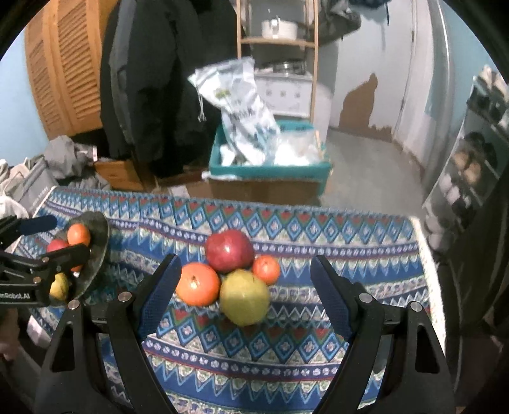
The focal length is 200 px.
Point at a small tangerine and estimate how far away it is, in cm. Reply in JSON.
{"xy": [267, 269], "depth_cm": 27.2}
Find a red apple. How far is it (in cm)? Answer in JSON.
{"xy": [230, 250], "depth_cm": 26.6}
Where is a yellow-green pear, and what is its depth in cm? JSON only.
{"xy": [244, 297], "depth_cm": 22.7}
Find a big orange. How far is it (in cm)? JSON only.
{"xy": [197, 284], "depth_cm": 24.3}
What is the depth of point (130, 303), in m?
0.065
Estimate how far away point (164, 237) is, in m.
0.337
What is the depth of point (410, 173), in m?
1.067
